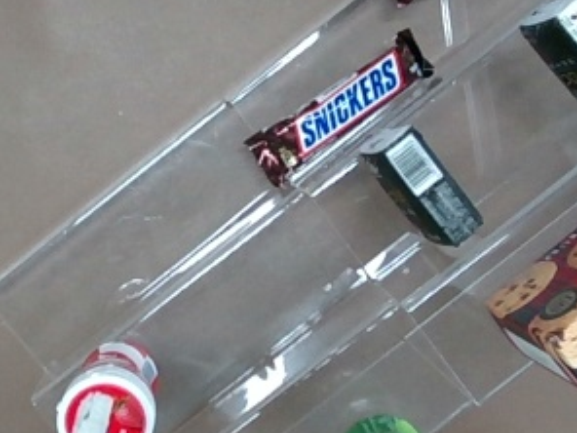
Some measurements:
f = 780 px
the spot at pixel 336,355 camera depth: 51.1 centimetres.
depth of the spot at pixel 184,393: 59.4 centimetres.
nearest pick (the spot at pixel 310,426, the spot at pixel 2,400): The spot at pixel 310,426.
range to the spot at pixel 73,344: 57.9 centimetres.
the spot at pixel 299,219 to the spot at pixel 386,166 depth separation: 14.9 centimetres.
